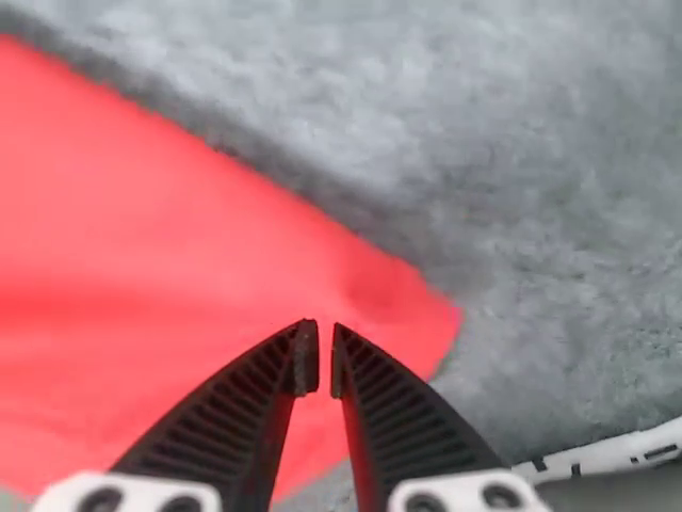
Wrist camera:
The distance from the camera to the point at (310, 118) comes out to 6 inches.
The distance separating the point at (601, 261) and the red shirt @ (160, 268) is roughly 6 inches.
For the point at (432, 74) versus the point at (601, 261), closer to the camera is the point at (432, 74).
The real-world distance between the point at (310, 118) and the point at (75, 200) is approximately 3 inches.
